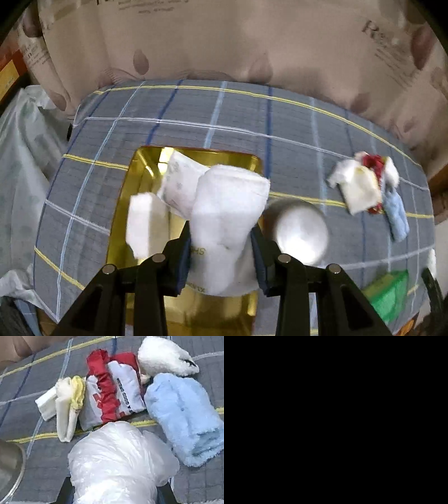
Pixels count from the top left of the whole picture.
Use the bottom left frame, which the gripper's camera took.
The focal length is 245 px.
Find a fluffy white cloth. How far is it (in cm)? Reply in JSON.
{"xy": [164, 356], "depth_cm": 29.2}
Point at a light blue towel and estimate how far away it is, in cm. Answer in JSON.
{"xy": [190, 418], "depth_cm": 22.2}
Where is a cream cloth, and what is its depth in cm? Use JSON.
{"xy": [65, 402], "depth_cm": 29.2}
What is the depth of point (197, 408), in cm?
22.7
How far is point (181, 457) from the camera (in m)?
0.218
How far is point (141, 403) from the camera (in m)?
0.295
